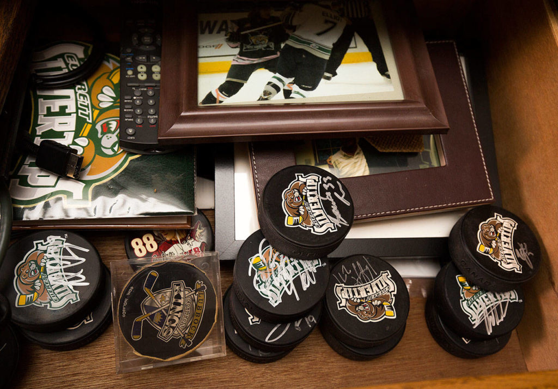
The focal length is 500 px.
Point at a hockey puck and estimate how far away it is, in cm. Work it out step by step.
Location: (167, 310)
Opposite edges: (130, 345), (205, 273)
Size in the image = √((205 - 130)² + (345 - 273)²) = 104 px
Real size ≈ 7.8 cm
Distance from the camera = focal length × real size / size in the image = 500 × 7.8 / 104 = 37.5 cm
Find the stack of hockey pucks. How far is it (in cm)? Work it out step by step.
Location: (288, 261)
Opposite edges: (253, 360), (320, 168)
Size in the image = √((320 - 253)² + (360 - 168)²) = 203 px
Real size ≈ 15.3 cm
Distance from the camera = focal length × real size / size in the image = 500 × 15.3 / 203 = 37.7 cm
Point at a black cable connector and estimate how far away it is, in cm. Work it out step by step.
Location: (59, 159)
Opposite edges: (37, 149), (80, 169)
Size in the image = √((80 - 37)² + (169 - 149)²) = 47 px
Real size ≈ 4.0 cm
Distance from the camera = focal length × real size / size in the image = 500 × 4.0 / 47 = 42.6 cm
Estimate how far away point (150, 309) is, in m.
0.371
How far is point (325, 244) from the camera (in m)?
0.360
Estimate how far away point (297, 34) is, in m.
0.438
